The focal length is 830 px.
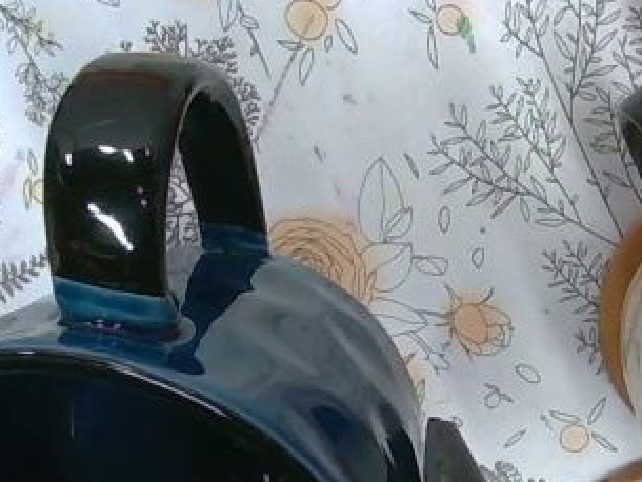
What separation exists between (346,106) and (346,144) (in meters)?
0.011

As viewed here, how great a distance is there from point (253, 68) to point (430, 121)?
2.18 inches

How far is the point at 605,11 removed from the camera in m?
0.233

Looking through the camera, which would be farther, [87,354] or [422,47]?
[422,47]

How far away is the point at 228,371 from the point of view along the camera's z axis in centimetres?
10.2

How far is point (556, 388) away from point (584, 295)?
0.030m

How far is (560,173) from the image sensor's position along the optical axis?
241 mm

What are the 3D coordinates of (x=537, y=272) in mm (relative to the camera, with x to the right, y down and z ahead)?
(66, 10, 247)

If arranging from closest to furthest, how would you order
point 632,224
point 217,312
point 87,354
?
point 87,354, point 217,312, point 632,224

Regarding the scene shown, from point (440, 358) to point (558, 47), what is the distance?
0.099m

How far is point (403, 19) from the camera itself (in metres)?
0.246

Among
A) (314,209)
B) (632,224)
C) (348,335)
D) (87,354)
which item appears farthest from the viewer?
(314,209)

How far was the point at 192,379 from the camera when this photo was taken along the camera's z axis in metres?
0.096

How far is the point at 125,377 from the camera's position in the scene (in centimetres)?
9.2

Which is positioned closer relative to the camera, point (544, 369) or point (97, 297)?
point (97, 297)

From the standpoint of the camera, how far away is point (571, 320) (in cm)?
24.6

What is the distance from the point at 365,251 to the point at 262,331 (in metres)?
0.141

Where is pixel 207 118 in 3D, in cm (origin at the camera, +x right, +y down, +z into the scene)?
(-1.7, -1.8, 12.8)

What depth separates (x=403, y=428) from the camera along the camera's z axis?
0.131m

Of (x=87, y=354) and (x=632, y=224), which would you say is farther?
(x=632, y=224)

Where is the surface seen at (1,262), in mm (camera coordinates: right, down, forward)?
(-106, 8, 285)

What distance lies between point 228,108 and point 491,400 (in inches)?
6.26

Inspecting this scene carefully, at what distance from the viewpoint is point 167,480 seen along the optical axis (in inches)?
5.87
